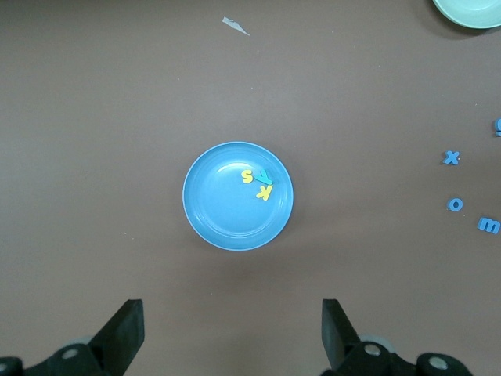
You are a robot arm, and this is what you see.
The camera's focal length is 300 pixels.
**Question:** gap between jaw tips and the blue plate at pixel column 211, row 211 in centimeters? Leave out the unit.
**Answer:** 40.4

